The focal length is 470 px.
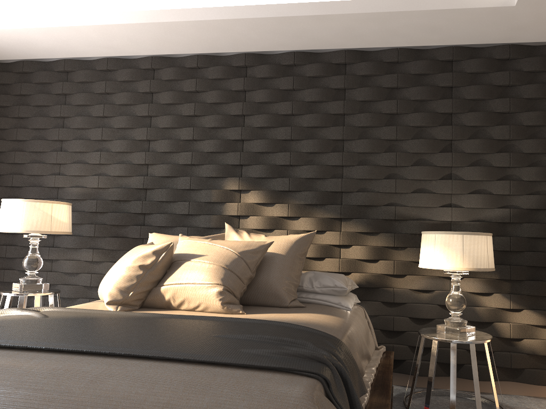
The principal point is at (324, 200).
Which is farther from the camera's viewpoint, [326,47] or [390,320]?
[326,47]

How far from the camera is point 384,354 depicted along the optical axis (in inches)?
126

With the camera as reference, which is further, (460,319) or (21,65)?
(21,65)

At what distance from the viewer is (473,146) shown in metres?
3.38

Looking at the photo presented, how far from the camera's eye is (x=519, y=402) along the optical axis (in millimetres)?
3110

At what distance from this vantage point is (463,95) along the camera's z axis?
3.45 meters

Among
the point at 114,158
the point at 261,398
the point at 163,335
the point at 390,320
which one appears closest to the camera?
the point at 261,398

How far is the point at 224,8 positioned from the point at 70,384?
100 inches

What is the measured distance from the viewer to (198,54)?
153 inches

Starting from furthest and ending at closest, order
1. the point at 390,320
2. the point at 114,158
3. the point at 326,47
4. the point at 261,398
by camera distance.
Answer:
the point at 114,158, the point at 326,47, the point at 390,320, the point at 261,398

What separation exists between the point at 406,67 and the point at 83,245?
2.94 m

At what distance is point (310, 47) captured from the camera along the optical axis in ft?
11.8

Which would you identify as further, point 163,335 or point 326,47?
point 326,47

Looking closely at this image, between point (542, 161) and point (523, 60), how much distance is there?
2.43ft

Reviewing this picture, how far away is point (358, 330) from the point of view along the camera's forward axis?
268 centimetres

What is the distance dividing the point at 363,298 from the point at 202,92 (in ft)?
6.78

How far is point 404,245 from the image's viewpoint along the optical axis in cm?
340

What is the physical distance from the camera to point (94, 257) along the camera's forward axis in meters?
3.77

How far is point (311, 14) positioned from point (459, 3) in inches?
37.1

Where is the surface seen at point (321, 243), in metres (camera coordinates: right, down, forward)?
(-0.03, 0.33, 3.52)

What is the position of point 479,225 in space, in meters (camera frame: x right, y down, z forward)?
(1.10, 0.18, 3.31)

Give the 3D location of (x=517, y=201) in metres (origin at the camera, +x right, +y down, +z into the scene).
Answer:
(1.37, 0.01, 3.33)

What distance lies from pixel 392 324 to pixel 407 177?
1.07 metres
